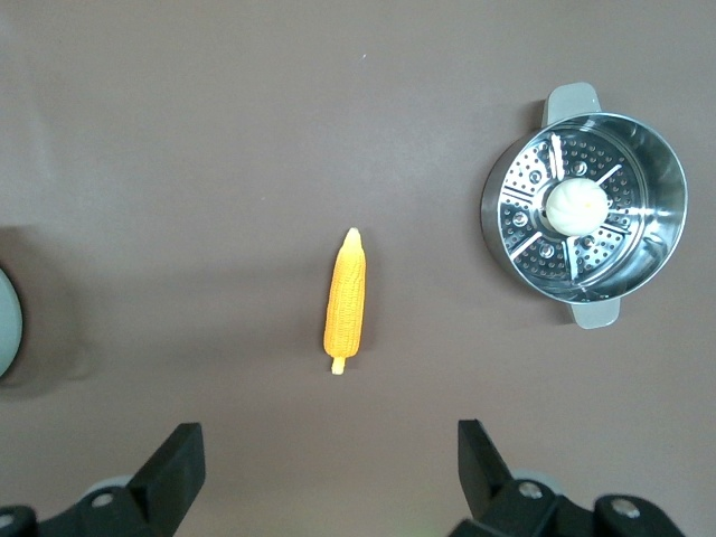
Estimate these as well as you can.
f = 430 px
find the forward offset of the corn from the fingertips along the gripper's pointing direction
[m] Round it. Format: JSON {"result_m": 0.42}
